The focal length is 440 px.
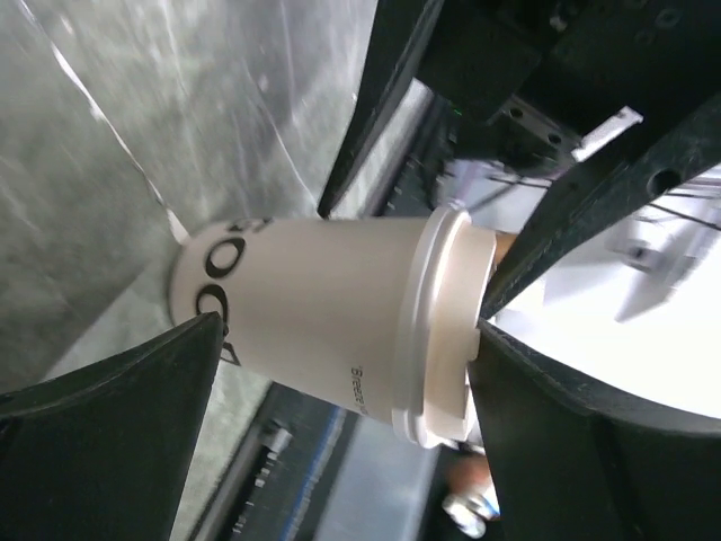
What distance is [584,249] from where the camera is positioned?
1152mm

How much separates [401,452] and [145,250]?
0.487 m

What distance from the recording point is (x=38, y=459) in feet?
0.218

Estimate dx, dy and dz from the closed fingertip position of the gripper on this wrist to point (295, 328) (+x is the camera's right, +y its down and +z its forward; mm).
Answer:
(-16, 1, 2)

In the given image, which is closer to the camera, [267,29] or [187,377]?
[187,377]

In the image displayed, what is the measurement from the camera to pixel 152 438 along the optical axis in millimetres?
102

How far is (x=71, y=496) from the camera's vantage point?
0.074m

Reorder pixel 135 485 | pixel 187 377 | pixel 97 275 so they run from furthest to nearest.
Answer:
1. pixel 97 275
2. pixel 187 377
3. pixel 135 485

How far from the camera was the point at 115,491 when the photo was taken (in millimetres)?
87

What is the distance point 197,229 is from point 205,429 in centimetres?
10.0

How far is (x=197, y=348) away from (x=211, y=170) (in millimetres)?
94

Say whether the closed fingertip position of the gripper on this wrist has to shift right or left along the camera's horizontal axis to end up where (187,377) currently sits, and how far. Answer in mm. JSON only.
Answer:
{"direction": "left", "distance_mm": 42}

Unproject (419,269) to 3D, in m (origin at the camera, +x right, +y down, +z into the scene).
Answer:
(0.018, -0.001, 0.134)

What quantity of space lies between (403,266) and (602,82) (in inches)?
3.65

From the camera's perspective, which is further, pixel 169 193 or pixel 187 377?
pixel 169 193

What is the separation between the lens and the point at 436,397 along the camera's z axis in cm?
13.3

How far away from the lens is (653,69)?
5.30 inches

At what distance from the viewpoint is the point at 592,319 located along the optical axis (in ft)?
4.058

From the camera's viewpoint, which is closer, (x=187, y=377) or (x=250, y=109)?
(x=187, y=377)

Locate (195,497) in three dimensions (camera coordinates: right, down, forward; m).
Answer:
(-0.081, 0.111, 0.217)

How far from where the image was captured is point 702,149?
0.411 feet

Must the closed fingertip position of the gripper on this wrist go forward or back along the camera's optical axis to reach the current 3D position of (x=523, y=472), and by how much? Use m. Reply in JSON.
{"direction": "back", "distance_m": 0.052}

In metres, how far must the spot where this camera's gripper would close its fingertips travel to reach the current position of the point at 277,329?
0.023

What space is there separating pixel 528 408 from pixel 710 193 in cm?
81.0

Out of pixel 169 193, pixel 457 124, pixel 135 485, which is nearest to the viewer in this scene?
pixel 135 485

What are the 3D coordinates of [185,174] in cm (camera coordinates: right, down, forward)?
(-7.1, -4.1, 18.1)

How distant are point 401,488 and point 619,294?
888mm
